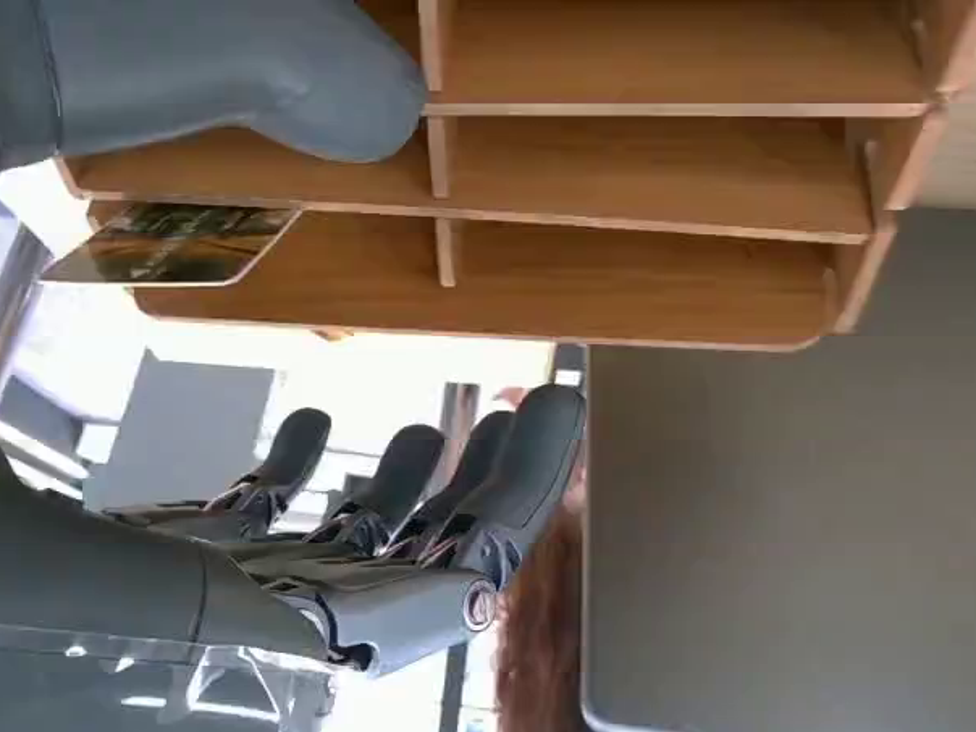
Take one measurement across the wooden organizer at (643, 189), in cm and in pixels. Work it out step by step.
Real size ≈ 20.6 cm
Edge pixels: (68, 174), (920, 174)
Size in pixels = 920 − 68 = 852 px
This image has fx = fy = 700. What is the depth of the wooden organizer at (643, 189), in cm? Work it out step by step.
Depth = focal length × real size ÷ size in pixels = 700 × 20.6 ÷ 852 = 16.9 cm
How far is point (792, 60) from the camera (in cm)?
14.5
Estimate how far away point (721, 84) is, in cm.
14.5
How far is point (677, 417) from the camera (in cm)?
22.1
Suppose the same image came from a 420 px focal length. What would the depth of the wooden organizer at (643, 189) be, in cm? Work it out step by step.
Depth = focal length × real size ÷ size in pixels = 420 × 20.6 ÷ 852 = 10.2 cm
